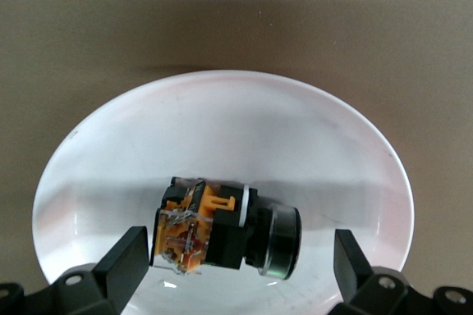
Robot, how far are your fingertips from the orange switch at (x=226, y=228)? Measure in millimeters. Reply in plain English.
Straight-line range from the fingertips to the orange switch at (x=226, y=228): 28mm.
